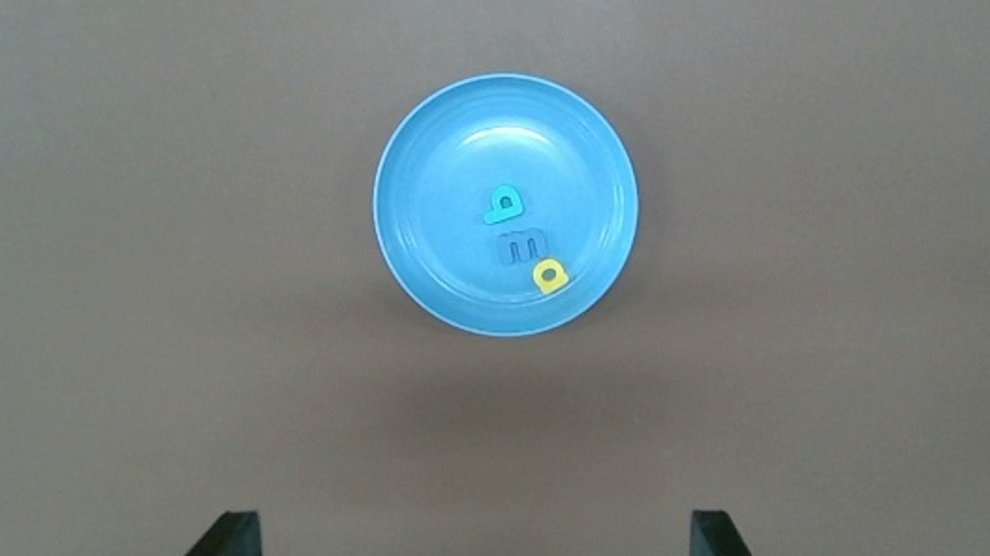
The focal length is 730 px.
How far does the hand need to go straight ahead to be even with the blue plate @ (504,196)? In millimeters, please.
Approximately 400 millimeters.
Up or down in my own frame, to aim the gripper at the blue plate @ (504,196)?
Up.
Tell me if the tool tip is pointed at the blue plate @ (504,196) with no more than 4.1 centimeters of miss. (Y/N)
N.
